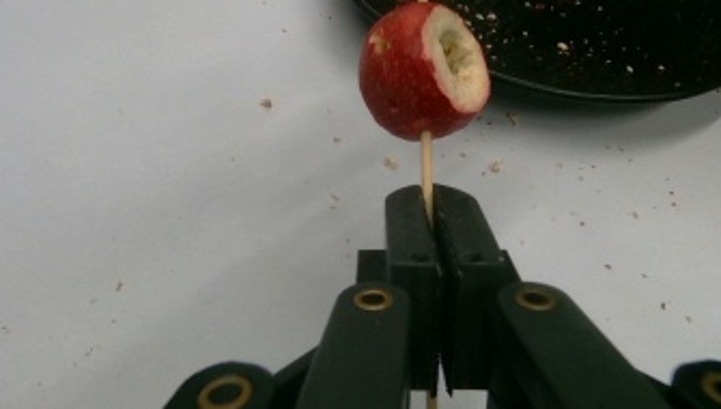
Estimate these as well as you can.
does the camera sit more than 30 cm from the point at (610, 274)
Return a boolean.

false

From where this photo was taken, how far away is the point at (640, 313) in centimetres? Number only.

14.0

distance from camera to the point at (577, 285) in centimetres? Number only.

14.4

Estimate the camera's range to the point at (416, 175). [centimetres] Number only.

16.6

